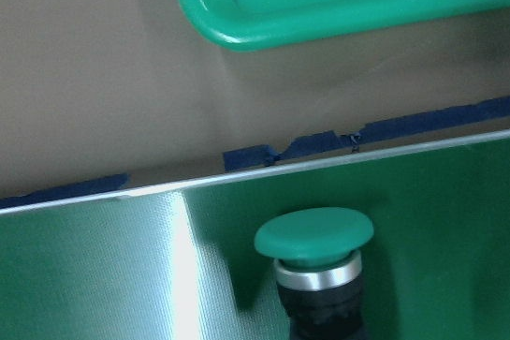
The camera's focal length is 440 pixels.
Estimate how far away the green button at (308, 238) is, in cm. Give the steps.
True span ≈ 4.3 cm
Edge pixels: (254, 245), (372, 230)
Apparent span = √((372 − 254)² + (245 − 230)²) = 119 px
Distance = focal length × true span ÷ apparent span = 440 × 4.3 ÷ 119 = 15.9 cm
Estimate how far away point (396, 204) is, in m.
0.162
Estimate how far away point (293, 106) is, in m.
0.221
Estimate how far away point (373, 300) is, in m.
0.168
